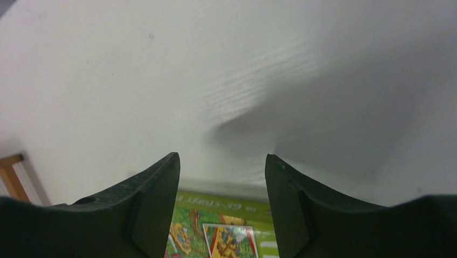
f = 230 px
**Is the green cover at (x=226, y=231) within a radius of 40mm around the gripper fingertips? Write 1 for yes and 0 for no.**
0

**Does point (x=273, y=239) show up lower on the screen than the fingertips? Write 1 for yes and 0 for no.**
1

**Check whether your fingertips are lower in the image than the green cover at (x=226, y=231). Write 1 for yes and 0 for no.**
0

